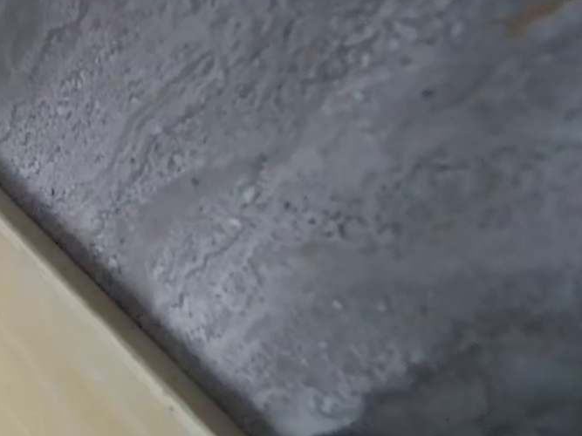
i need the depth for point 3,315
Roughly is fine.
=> From the lens, point 3,315 is about 11 centimetres away.
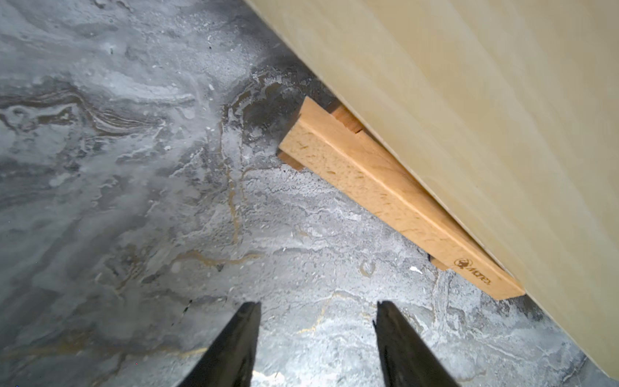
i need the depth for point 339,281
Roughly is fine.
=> From the lens, point 339,281 is about 17 centimetres away.
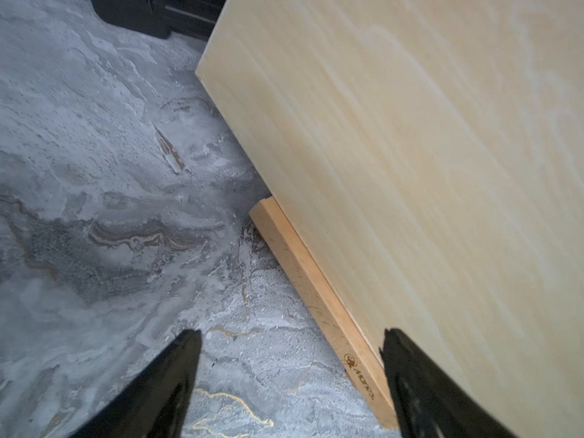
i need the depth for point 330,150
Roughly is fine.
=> From the lens, point 330,150 is about 17 centimetres away.
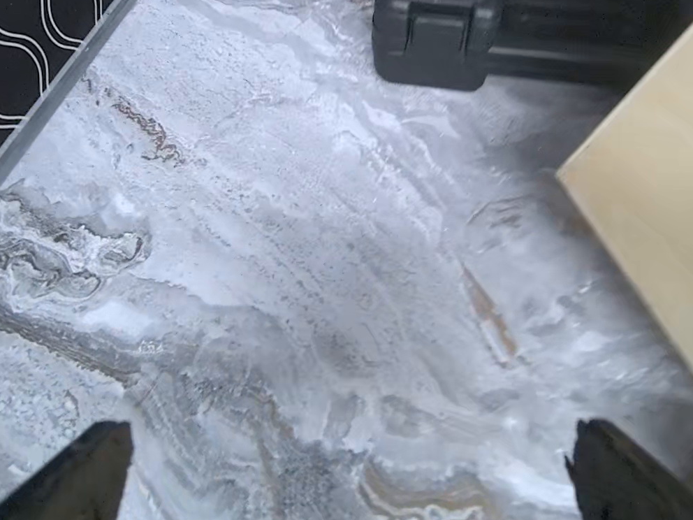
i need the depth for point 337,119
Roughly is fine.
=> From the lens, point 337,119 is about 29 centimetres away.
